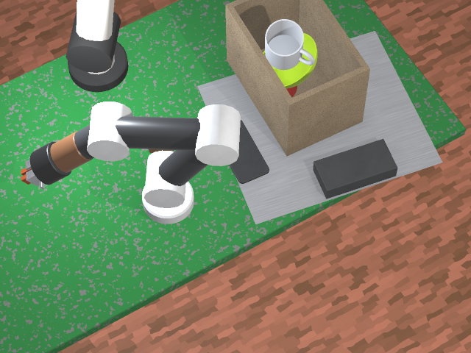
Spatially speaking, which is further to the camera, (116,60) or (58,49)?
(58,49)

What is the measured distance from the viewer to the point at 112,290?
2837mm

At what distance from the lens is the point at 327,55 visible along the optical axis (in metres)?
3.027

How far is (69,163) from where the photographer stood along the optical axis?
9.156 feet

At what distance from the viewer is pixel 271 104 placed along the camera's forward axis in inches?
115.47

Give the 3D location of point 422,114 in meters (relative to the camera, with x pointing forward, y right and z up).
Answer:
(3.050, 0.436, 0.145)

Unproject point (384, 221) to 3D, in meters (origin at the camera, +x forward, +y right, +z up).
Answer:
(3.692, 0.420, -0.128)

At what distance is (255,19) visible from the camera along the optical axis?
3.017 meters

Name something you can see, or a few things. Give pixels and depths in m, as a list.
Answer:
- box (355, 168): 2.934 m

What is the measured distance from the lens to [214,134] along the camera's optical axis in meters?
2.629

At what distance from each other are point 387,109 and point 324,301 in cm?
72.7

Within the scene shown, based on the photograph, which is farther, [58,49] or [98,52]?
[58,49]

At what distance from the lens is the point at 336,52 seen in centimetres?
296.3

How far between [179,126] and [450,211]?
1.274m

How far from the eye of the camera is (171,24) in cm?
318.1

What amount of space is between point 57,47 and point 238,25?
121.6cm

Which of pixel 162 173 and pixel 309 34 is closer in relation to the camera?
pixel 162 173

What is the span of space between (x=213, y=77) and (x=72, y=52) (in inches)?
13.66
